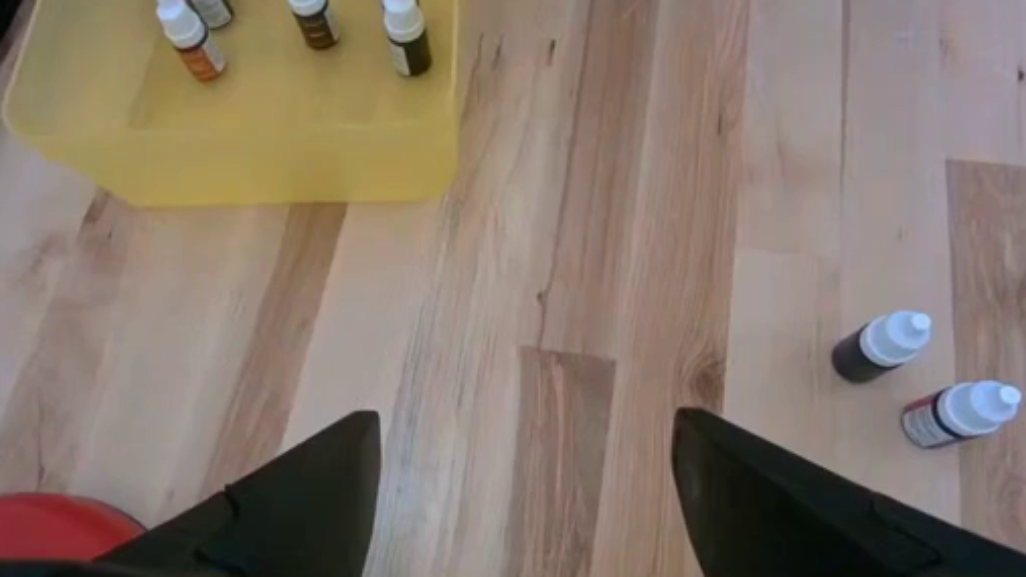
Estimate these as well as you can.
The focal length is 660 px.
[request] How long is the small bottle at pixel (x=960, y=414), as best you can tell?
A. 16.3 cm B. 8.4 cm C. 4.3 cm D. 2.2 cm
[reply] C
